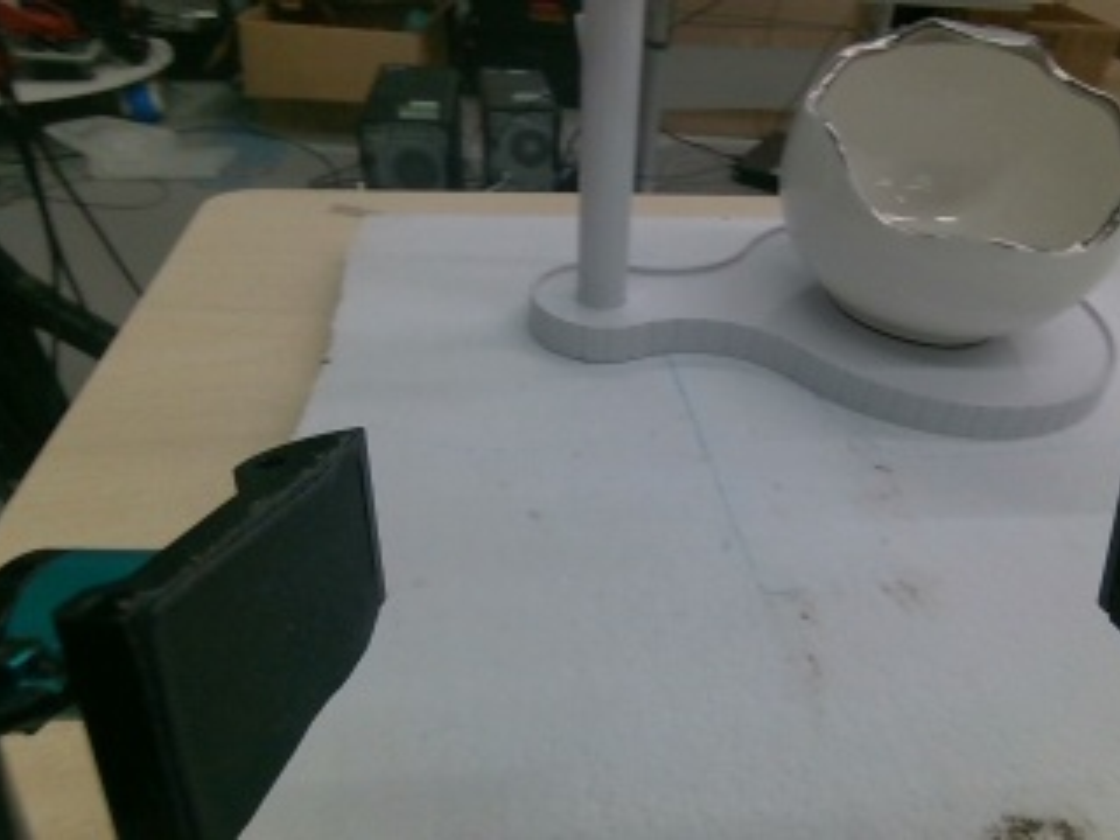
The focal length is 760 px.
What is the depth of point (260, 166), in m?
2.029
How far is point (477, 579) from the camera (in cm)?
21.0
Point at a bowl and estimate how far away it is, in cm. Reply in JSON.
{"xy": [967, 194], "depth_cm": 34.7}
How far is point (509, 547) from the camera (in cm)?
22.1
